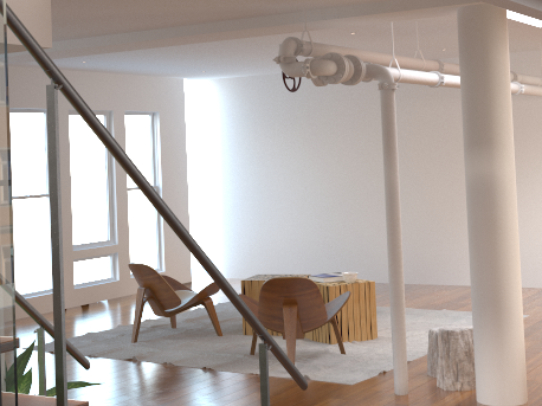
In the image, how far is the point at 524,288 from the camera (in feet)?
41.5

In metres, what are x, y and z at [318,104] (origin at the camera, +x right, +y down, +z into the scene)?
(0.64, -1.31, 13.91)

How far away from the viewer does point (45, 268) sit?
39.8 feet

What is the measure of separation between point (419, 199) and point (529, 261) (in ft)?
5.05

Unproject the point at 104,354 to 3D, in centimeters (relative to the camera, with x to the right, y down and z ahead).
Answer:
(-146, 132, 930)

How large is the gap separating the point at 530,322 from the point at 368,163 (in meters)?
3.96

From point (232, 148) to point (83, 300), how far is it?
128 inches

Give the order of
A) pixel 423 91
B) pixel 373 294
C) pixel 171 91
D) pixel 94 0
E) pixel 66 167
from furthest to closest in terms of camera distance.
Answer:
pixel 171 91
pixel 423 91
pixel 66 167
pixel 373 294
pixel 94 0

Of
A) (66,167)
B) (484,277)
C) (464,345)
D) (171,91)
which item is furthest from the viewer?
(171,91)

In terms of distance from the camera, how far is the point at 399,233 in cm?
737

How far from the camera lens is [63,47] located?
8579 millimetres

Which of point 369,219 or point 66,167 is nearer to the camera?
point 66,167

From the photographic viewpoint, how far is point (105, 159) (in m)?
13.1

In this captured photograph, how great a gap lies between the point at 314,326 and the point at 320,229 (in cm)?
553

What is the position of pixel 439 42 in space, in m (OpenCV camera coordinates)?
(1.76, -1.68, 10.93)

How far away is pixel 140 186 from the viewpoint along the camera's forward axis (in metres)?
2.37

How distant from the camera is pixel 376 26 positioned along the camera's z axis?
9320 millimetres

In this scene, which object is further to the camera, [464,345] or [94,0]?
[464,345]

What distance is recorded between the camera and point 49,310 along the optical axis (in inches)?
476

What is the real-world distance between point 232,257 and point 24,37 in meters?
12.7

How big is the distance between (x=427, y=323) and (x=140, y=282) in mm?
2774

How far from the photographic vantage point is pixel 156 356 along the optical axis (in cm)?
912

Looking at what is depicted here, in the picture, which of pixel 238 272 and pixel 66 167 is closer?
pixel 66 167
